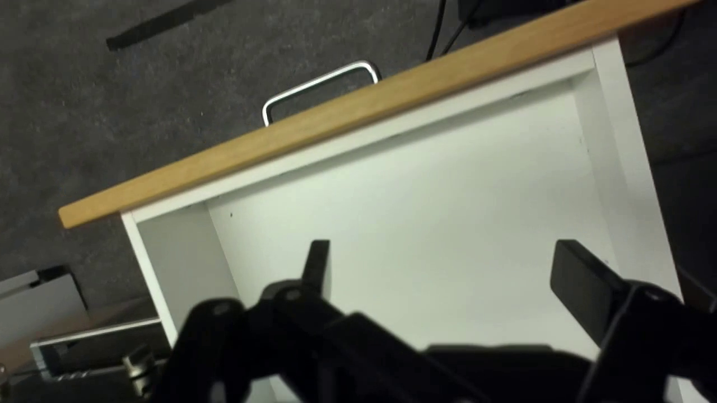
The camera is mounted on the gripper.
Judging by eye, the point at (469, 130) is 342mm from the camera.
Judging by eye, the point at (693, 114) is 894mm from the camera.
The point at (36, 310) sits 1494mm from the camera.
Looking at the point at (54, 173) and the point at (121, 335), the camera sits closer to the point at (121, 335).
